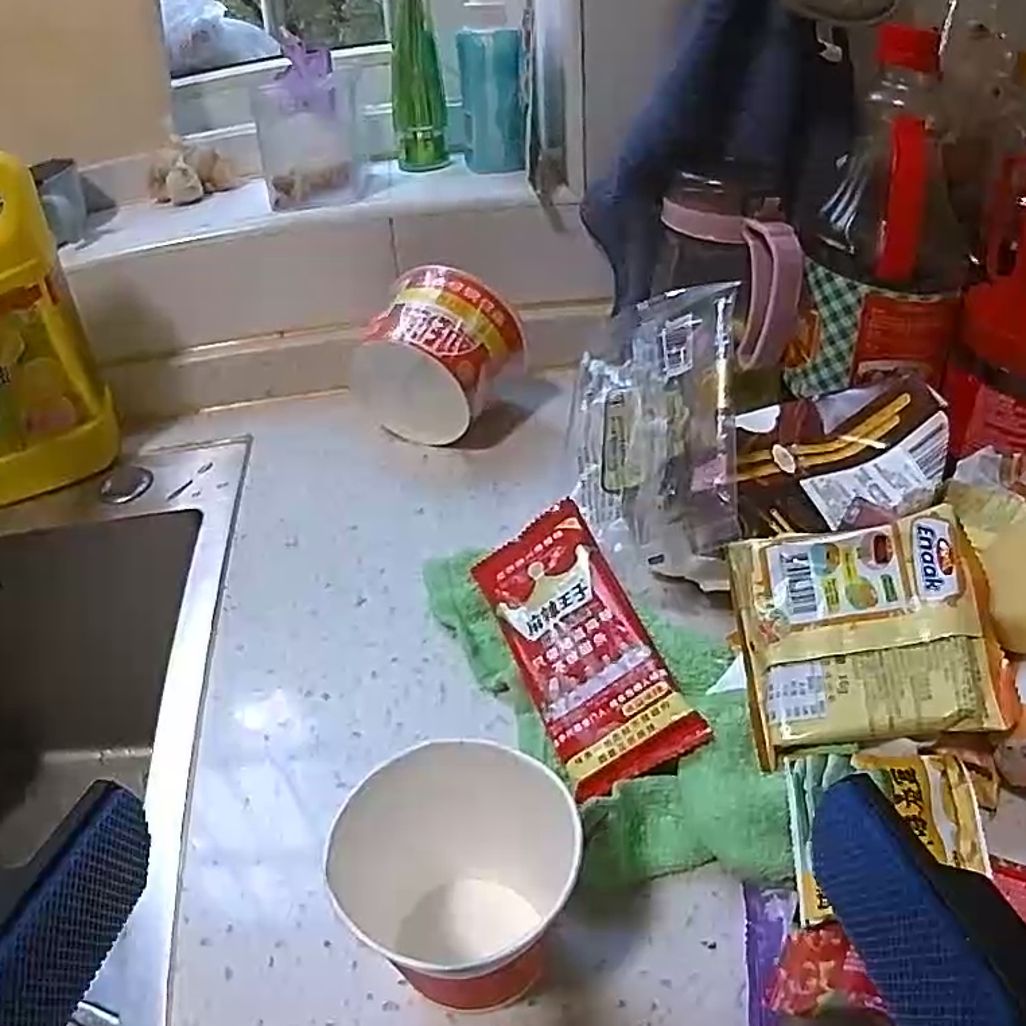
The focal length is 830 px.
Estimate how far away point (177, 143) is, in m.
0.511
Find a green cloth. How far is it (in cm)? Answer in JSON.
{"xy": [665, 765], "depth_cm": 29.5}
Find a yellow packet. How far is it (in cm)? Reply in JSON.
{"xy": [867, 630], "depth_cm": 28.1}
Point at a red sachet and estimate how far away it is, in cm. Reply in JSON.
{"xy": [585, 657], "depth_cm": 33.2}
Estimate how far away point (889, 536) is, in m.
0.291
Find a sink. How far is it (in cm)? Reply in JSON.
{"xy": [35, 630], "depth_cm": 51.2}
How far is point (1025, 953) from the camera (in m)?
0.066
